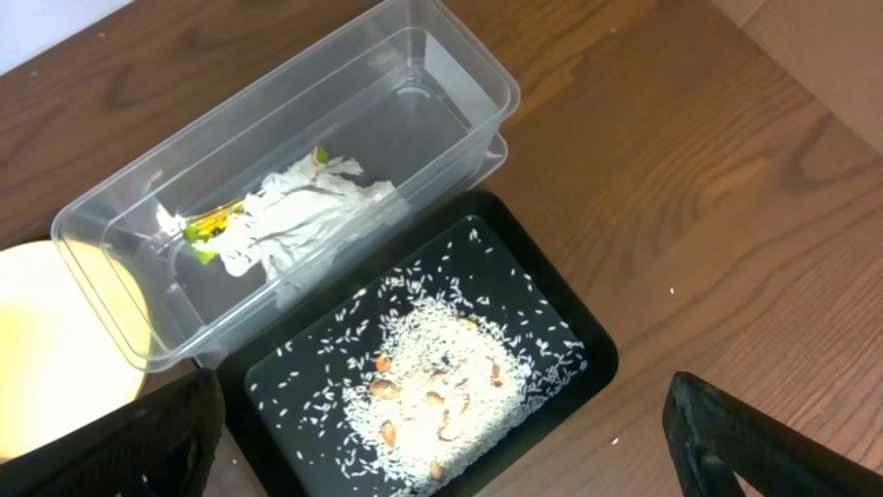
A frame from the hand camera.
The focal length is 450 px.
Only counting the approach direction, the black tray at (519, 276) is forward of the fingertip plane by 0.280m.
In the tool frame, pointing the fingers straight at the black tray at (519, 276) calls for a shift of 0.071m to the right and 0.118m down.
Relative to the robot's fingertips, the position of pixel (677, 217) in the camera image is higher.
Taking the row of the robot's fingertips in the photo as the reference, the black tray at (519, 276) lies above it.
